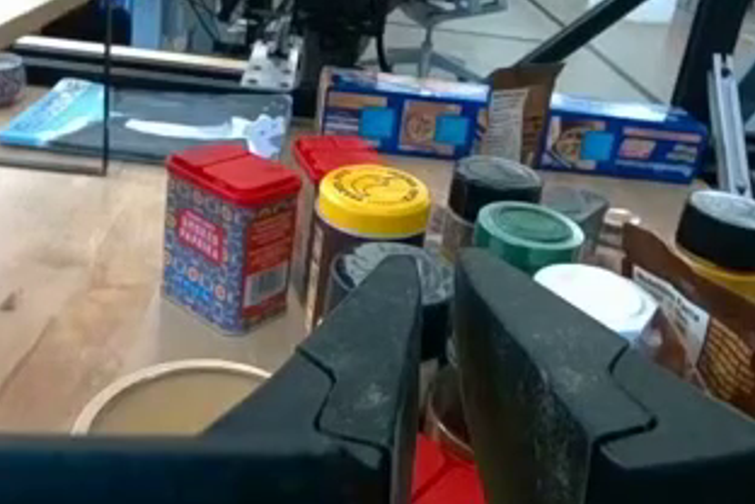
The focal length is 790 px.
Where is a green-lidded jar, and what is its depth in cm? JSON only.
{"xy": [528, 233], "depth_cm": 31.7}
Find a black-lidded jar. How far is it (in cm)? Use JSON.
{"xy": [490, 178], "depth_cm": 37.8}
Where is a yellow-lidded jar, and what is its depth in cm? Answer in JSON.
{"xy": [371, 204], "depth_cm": 32.2}
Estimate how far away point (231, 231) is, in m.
0.390
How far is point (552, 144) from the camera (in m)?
0.699
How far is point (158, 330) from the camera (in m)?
0.404
